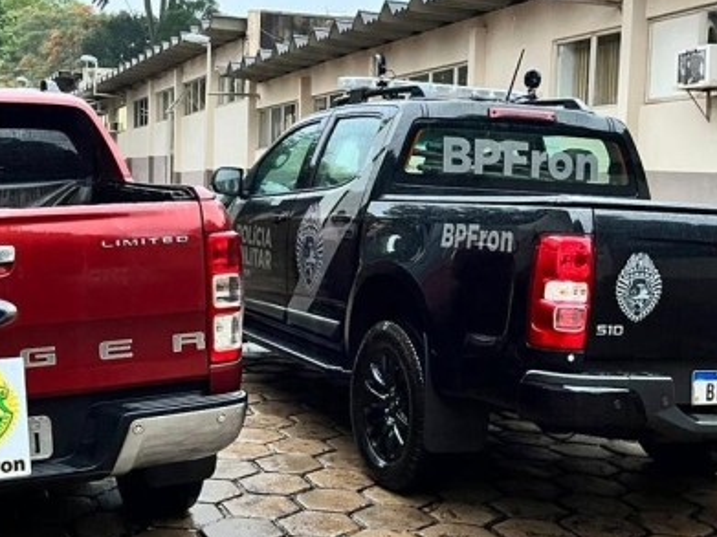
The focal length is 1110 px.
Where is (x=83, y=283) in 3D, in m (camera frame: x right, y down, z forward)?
(-0.86, 0.05, 3.39)

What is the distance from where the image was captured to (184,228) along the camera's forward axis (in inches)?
140

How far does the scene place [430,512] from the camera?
465 cm

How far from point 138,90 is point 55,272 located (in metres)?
30.9

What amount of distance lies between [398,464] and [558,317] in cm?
121

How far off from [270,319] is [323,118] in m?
1.20

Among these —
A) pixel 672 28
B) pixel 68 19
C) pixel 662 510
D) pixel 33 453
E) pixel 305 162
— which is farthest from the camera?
pixel 68 19

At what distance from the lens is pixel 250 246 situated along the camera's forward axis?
677 cm

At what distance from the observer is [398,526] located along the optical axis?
444cm

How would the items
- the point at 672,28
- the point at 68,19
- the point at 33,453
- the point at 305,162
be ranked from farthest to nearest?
the point at 68,19 → the point at 672,28 → the point at 305,162 → the point at 33,453

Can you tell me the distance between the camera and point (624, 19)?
35.7 ft

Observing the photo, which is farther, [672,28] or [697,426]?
[672,28]

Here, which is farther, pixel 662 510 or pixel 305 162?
pixel 305 162

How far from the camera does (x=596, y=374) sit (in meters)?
3.92

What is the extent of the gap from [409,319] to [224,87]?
2083cm

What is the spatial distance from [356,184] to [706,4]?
5.85 m

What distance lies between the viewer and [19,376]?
10.9ft

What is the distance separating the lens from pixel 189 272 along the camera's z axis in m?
3.58

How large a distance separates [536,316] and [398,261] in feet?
3.26

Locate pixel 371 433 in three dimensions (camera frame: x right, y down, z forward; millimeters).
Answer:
(56, 756, 5083)

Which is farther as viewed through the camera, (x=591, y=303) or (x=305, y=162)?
(x=305, y=162)

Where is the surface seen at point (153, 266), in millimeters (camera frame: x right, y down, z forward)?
(-657, -6, 3503)

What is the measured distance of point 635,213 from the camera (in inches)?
154
